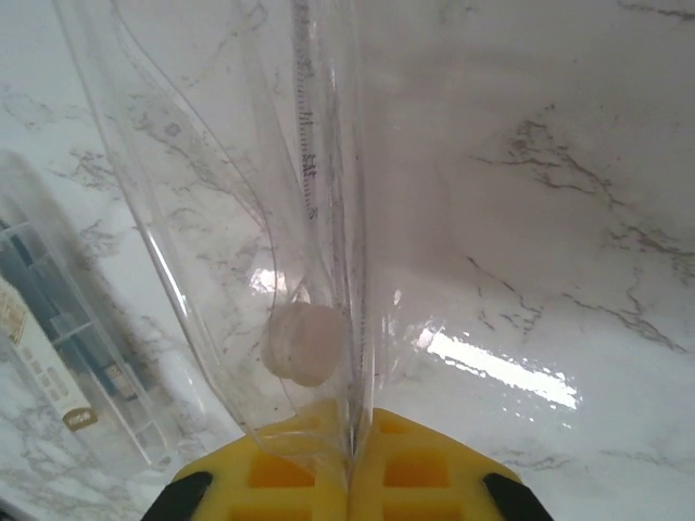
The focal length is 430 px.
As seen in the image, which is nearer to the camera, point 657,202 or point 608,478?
point 657,202

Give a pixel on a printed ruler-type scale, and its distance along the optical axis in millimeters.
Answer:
(308, 137), 127 millimeters

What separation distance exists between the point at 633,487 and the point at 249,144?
0.511ft

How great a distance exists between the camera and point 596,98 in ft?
0.335

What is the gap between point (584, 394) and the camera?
124 millimetres

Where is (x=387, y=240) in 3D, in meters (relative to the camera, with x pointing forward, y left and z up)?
(0.129, -0.012, 0.007)

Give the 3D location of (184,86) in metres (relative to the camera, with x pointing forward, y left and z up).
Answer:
(0.135, 0.052, 0.056)

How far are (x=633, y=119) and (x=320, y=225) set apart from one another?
3.39 inches

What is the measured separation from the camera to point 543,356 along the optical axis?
124mm

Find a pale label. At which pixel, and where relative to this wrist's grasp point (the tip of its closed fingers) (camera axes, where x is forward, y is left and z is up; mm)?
(45, 370), offset (74, 120, -7)

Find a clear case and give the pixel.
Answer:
(109,370)

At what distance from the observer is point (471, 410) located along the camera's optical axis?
0.448 feet

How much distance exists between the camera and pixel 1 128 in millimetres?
164

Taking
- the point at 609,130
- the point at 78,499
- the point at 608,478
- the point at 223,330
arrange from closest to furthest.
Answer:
the point at 609,130 → the point at 608,478 → the point at 223,330 → the point at 78,499

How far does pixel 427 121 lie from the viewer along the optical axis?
0.115 metres

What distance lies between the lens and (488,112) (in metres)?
0.110

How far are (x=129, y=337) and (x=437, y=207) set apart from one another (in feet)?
0.443

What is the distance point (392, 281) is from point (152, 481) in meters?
0.157

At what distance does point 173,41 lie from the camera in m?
0.132
